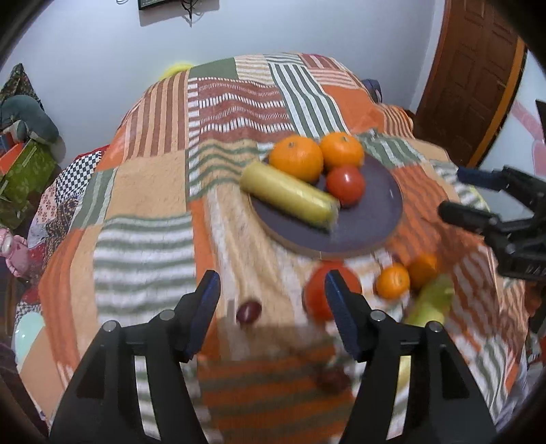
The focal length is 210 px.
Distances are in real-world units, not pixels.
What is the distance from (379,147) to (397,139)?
7.6cm

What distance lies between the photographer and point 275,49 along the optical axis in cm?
93.2

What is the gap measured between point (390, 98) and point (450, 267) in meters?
1.980

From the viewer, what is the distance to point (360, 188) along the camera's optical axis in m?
0.223

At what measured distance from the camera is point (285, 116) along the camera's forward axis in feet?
1.175

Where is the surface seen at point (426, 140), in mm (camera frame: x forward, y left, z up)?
(1597, -1551, 807)

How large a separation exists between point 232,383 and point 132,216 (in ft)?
0.702

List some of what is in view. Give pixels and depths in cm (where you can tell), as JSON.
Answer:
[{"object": "small dark fruit", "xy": [249, 311], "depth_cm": 16.4}, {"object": "dark purple plate", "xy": [375, 219], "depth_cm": 22.6}, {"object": "red tomato", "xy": [345, 185], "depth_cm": 22.0}, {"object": "wooden door", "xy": [474, 79]}, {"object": "greenish-yellow fruit", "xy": [430, 302]}]

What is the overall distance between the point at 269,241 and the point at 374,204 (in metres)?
0.140

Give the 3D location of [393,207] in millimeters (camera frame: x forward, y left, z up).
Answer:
(225, -145, 15)

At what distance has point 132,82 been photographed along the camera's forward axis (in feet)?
2.480

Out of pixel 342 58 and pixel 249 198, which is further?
pixel 342 58

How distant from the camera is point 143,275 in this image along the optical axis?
0.183 m

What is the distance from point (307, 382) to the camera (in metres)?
0.128

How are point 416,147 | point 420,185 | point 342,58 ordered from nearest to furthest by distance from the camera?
point 420,185, point 416,147, point 342,58

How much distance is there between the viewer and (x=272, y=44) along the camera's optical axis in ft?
2.951

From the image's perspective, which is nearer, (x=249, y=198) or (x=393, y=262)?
(x=393, y=262)

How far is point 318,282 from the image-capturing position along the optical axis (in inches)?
6.06
